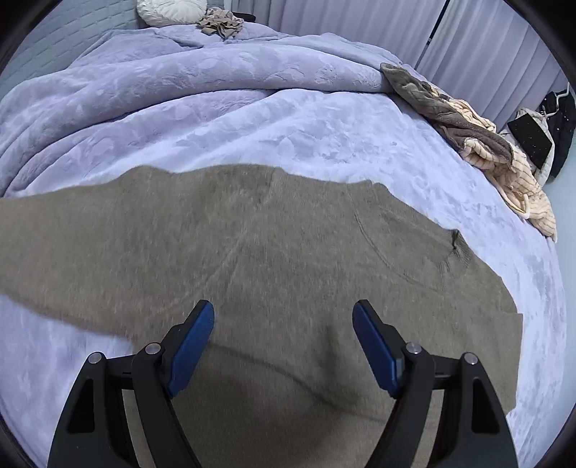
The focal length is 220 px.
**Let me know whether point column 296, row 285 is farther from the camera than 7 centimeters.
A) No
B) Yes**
B)

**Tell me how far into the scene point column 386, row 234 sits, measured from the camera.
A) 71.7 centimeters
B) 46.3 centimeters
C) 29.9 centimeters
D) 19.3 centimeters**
D)

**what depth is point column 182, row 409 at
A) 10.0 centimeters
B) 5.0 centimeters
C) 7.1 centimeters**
A)

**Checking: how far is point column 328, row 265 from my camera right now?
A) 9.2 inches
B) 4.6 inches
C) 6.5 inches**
C)

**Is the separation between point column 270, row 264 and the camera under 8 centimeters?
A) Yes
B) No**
B)

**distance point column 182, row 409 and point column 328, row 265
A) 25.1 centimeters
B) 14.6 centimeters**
B)

